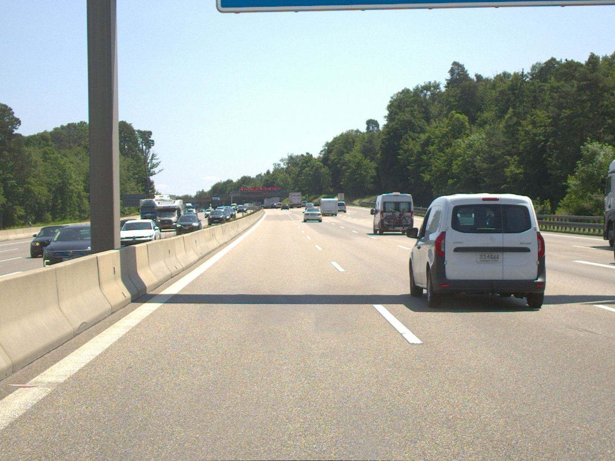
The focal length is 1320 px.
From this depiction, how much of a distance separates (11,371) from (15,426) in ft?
8.43

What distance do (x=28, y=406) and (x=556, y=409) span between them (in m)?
4.04

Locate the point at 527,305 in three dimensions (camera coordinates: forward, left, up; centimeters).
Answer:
(2047, -342, -117)

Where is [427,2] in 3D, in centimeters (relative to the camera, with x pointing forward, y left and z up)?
(2450, -223, 422)

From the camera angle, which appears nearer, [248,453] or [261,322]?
[248,453]

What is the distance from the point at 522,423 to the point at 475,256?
31.4 feet

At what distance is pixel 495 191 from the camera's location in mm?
19304

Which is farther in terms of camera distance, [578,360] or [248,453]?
[578,360]

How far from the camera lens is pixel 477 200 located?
1906 cm

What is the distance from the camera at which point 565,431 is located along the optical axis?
9173 millimetres

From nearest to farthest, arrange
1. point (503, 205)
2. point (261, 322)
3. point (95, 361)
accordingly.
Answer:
point (95, 361)
point (261, 322)
point (503, 205)

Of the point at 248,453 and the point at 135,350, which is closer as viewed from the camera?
the point at 248,453

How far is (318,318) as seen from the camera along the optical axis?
18413 mm

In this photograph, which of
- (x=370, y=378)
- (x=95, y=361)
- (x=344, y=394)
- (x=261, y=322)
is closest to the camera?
(x=344, y=394)

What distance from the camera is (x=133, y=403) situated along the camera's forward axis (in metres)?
10.2

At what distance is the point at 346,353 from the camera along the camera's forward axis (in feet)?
45.4

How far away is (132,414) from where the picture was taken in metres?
9.67

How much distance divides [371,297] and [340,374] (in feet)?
34.0

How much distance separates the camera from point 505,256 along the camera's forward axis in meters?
19.0

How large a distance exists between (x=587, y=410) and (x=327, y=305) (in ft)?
34.4

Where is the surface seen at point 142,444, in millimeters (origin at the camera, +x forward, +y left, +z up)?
(8482, 1067, -1368)

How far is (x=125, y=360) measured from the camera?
42.7ft

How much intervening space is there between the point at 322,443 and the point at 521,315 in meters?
10.6
